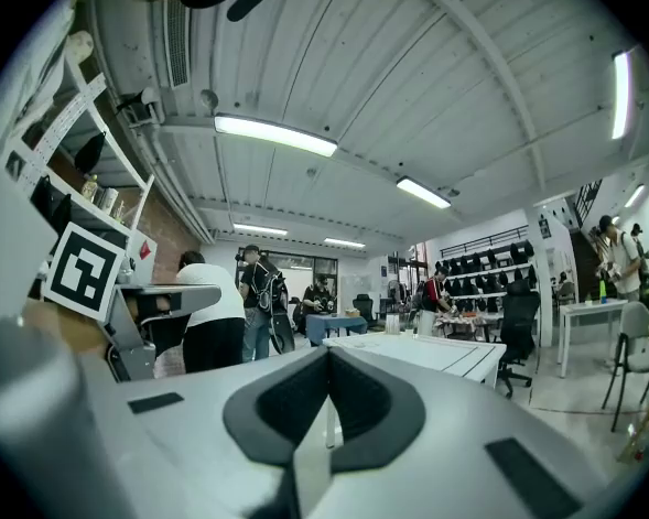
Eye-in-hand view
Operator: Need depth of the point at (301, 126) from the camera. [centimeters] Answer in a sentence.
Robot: Along the camera's viewing axis, the point at (301, 126) is 164 cm out.
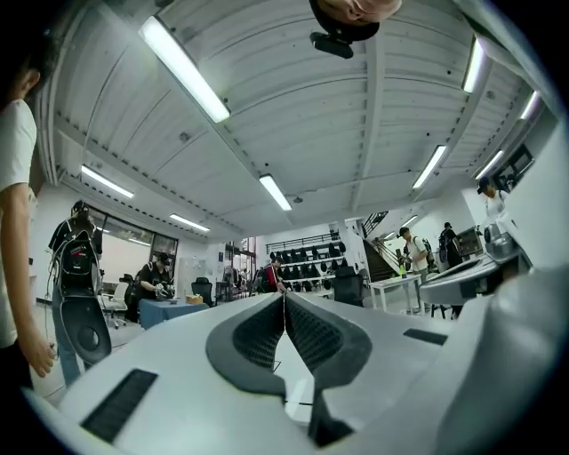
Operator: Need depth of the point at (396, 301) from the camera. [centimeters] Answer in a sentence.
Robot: Along the camera's viewing axis, the point at (396, 301) is 278 cm out.
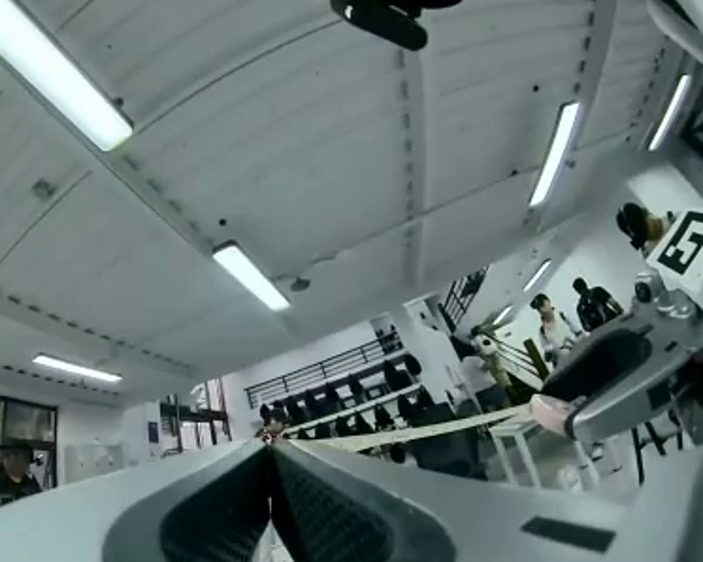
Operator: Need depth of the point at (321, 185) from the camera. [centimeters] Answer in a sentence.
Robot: Along the camera's viewing axis, the point at (321, 185) is 229 cm out.
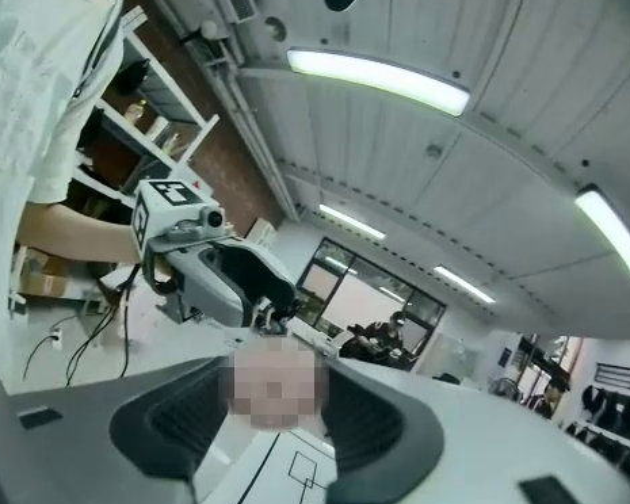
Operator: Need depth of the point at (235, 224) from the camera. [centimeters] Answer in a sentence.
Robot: Along the camera's viewing axis, the point at (235, 224) is 351 cm out.
